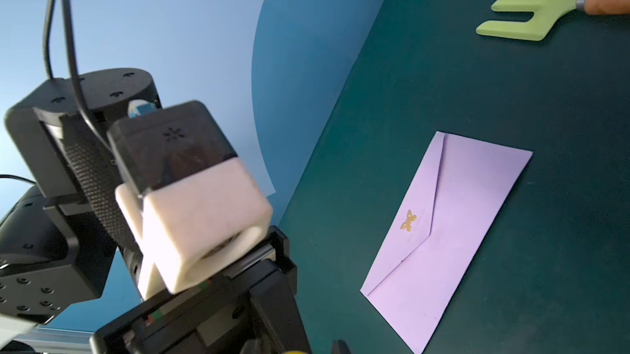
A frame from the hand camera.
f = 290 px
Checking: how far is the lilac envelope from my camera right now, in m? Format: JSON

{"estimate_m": 0.317}

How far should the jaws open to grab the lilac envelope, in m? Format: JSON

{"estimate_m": 0.102}

